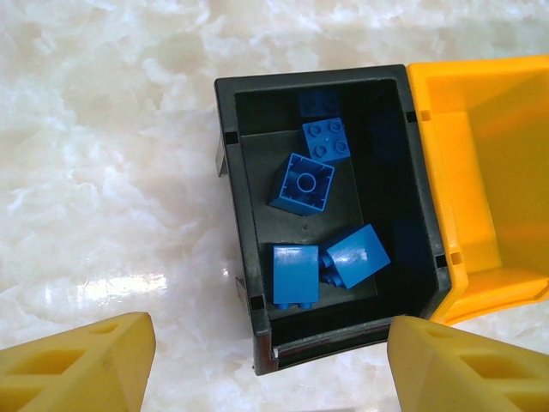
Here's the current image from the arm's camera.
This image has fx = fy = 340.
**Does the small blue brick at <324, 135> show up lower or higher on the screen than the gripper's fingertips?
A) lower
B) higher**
B) higher

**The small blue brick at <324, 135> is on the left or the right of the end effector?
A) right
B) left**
A) right

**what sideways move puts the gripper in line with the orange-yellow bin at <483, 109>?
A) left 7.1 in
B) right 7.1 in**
B) right 7.1 in

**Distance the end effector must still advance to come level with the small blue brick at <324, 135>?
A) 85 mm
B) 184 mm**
B) 184 mm

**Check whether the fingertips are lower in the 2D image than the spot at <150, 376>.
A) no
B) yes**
A) no

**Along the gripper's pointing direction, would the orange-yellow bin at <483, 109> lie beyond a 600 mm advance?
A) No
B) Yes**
A) No

